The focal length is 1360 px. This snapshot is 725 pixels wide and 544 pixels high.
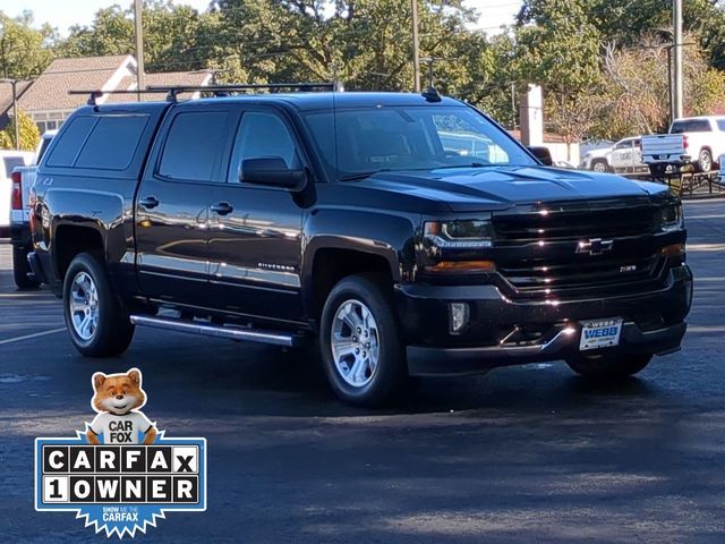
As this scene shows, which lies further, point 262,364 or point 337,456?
point 262,364

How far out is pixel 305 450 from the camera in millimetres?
7512

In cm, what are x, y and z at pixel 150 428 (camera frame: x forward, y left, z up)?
(617, 96, -71)

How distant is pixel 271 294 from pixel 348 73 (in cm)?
5405

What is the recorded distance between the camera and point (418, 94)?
10.2 metres

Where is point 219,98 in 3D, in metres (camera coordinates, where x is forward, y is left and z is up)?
(10.15, 1.07, 1.30)

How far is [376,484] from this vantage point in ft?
22.1

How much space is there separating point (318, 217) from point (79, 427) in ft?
6.51

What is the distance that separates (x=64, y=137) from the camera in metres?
11.6

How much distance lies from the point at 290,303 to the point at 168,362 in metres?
2.14

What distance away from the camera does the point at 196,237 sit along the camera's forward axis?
9.69 metres

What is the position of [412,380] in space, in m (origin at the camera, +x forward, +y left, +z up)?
(8.92, -0.33, -0.71)

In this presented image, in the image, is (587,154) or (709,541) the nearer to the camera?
(709,541)

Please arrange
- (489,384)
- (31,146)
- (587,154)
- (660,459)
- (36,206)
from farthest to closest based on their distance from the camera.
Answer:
1. (31,146)
2. (587,154)
3. (36,206)
4. (489,384)
5. (660,459)

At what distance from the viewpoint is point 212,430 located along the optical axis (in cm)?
811

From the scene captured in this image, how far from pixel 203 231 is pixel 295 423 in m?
1.96

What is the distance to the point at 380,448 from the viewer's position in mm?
7484

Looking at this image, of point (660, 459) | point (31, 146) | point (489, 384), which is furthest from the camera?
point (31, 146)

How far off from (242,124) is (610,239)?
9.44 ft

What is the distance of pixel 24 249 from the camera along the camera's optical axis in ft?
56.2

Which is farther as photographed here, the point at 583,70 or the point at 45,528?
the point at 583,70

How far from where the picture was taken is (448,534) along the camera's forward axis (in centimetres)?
589

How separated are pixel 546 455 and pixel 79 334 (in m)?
5.05
